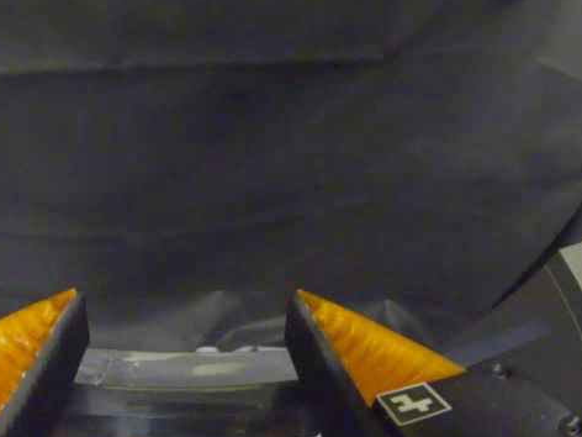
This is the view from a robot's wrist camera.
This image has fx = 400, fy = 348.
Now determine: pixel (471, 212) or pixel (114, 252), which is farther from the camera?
pixel (471, 212)

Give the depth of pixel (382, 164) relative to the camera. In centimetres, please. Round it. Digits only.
55

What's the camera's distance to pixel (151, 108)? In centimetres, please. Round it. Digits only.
36

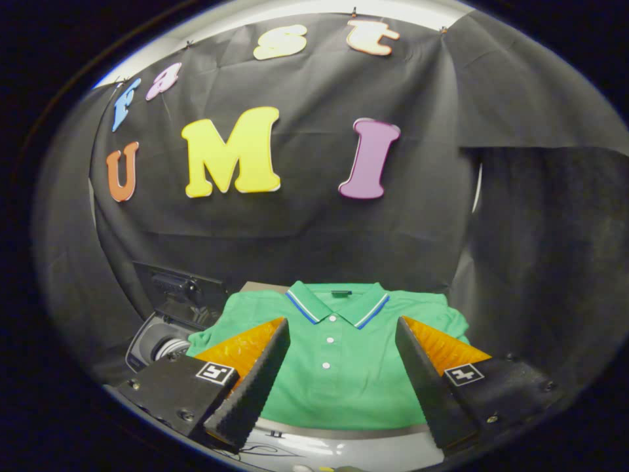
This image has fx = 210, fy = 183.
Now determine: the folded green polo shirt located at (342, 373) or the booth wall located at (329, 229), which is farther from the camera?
booth wall

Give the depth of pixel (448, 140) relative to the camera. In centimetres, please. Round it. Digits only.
49

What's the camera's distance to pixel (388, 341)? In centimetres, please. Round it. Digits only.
22

